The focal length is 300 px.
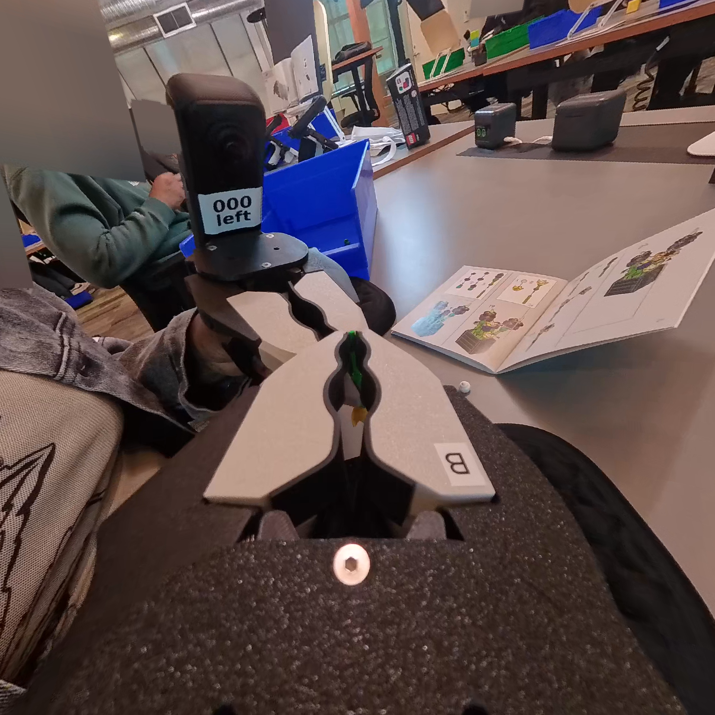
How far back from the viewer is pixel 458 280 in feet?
0.996

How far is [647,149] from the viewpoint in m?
0.386

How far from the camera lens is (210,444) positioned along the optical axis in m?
0.076

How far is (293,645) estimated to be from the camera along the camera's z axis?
0.042m

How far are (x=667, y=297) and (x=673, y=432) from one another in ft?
0.234

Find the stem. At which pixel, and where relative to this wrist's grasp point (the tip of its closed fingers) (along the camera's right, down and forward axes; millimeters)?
[353, 364], offset (0, 11, -12)

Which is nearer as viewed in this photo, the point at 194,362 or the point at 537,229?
the point at 194,362

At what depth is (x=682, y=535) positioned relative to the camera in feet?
0.413

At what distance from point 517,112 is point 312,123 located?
1.696 metres

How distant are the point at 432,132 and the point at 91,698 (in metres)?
1.048

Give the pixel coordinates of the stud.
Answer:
[463, 386]

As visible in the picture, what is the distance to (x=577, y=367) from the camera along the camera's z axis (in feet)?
0.646

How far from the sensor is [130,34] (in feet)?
15.056

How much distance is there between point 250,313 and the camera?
0.158 metres

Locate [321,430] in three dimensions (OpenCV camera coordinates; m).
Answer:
(-0.010, 0.019, 0.080)

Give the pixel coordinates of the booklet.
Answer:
(542, 310)

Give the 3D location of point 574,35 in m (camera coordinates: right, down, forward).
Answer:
(1.087, -1.611, 1.501)

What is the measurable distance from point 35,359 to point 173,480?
22.3 centimetres

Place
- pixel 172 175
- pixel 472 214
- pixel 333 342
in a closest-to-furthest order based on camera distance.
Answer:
pixel 333 342 < pixel 472 214 < pixel 172 175

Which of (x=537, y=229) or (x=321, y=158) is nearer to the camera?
(x=537, y=229)
